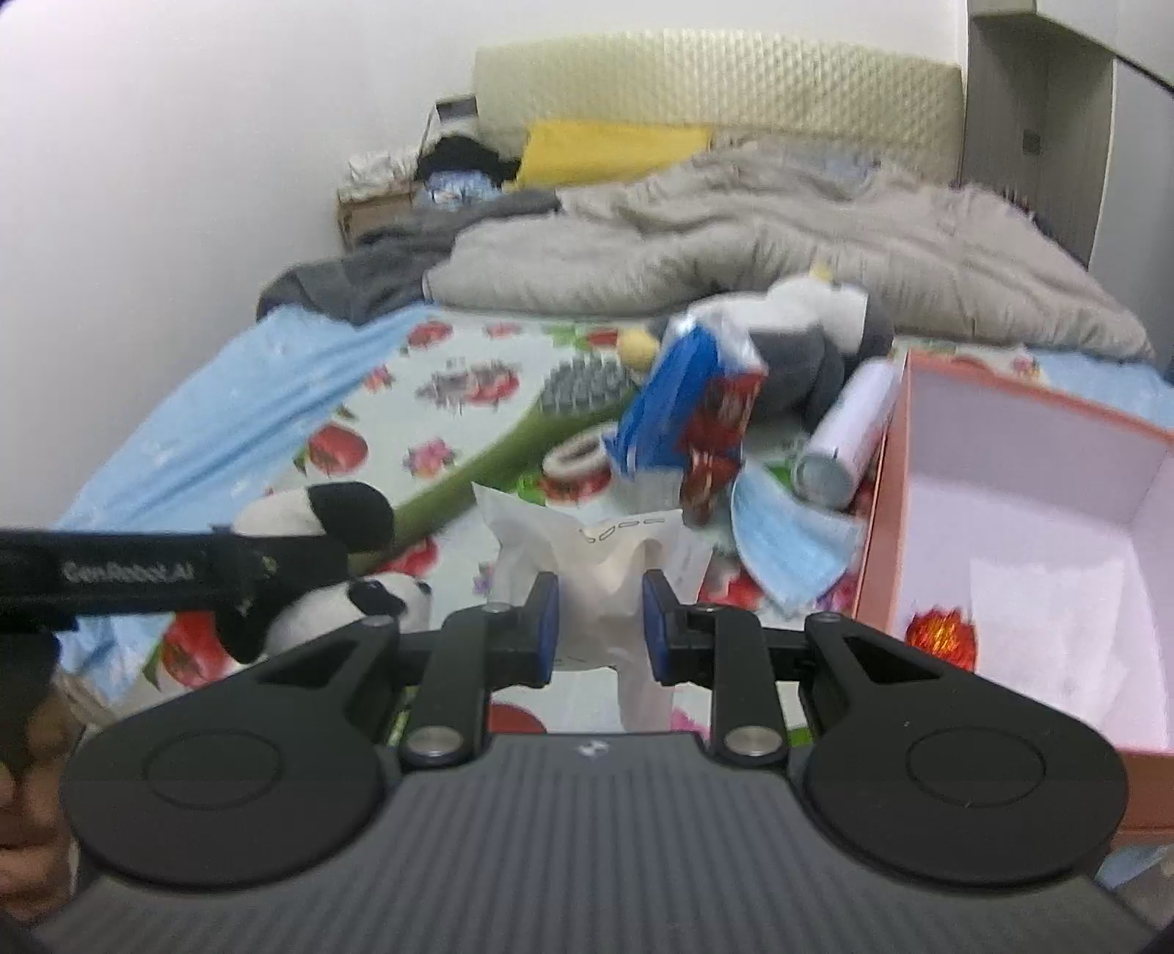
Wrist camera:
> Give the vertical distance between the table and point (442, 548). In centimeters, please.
It's 0.0 cm up.
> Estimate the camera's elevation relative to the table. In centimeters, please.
It's 31.6 cm up.
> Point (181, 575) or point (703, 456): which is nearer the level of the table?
Point (703, 456) is lower.
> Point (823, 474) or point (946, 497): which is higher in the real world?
Point (823, 474) is higher.
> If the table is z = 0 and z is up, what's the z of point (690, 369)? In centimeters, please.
Its height is 11.4 cm.
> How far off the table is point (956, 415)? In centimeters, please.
Its height is 7.1 cm.
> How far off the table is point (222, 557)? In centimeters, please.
Its height is 23.2 cm.
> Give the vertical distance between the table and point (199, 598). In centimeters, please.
Its height is 23.0 cm.
